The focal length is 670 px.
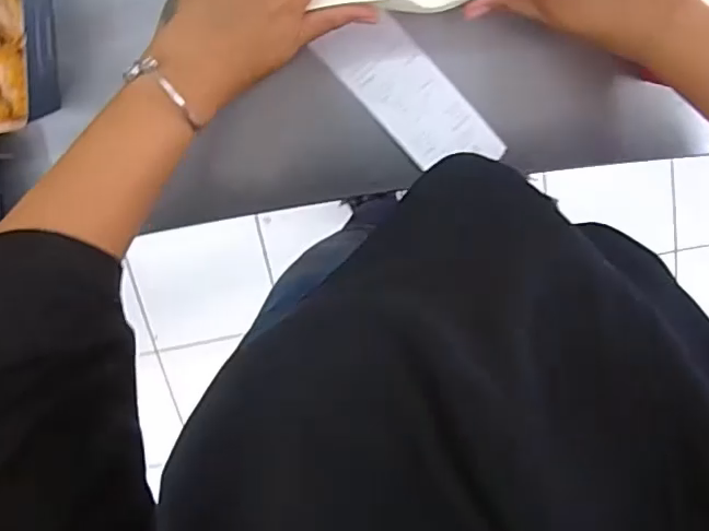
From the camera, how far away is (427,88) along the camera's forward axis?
45.9 cm

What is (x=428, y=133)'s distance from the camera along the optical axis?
1.534 feet

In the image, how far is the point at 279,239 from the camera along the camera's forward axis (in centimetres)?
132.2

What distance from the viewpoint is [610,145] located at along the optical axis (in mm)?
484

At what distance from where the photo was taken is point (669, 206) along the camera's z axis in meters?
1.396

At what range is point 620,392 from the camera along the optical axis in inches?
7.93

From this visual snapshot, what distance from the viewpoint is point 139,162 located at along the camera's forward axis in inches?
13.34

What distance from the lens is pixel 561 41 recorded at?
461 millimetres
